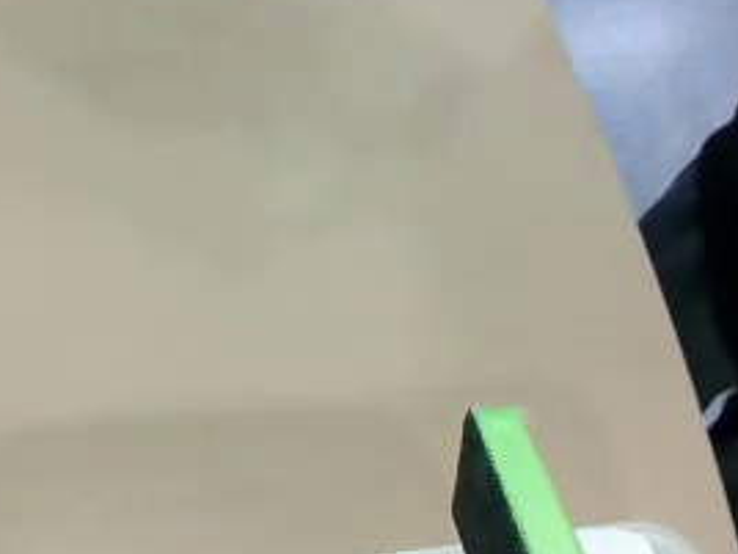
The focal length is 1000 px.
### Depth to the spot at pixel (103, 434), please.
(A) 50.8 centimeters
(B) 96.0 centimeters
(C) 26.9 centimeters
(A)

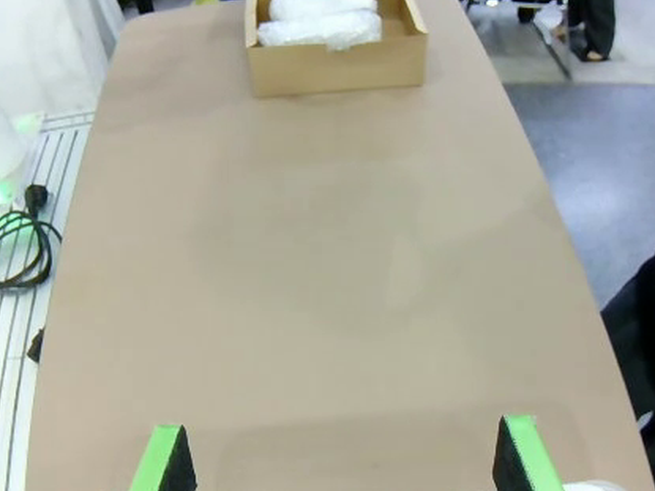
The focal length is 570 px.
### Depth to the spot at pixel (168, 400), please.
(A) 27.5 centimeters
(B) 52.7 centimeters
(B)

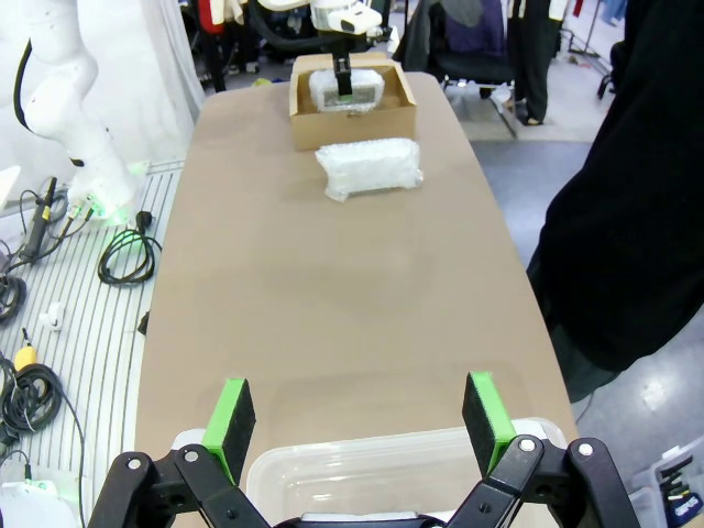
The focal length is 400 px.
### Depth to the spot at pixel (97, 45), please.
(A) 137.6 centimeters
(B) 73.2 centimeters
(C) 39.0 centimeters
(A)

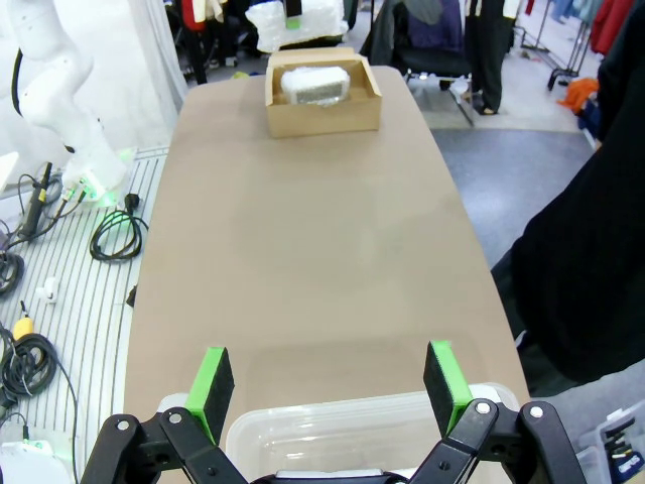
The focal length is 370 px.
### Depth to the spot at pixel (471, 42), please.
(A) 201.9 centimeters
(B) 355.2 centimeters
(A)

